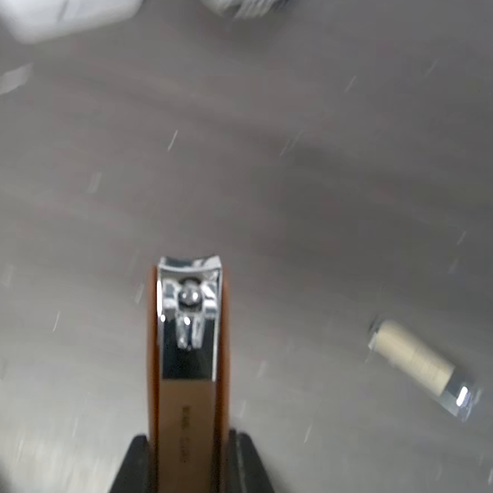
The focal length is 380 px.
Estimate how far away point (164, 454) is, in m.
0.081
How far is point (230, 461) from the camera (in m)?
0.081
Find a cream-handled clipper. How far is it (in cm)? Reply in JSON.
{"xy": [396, 342], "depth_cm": 18.3}
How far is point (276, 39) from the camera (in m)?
0.188
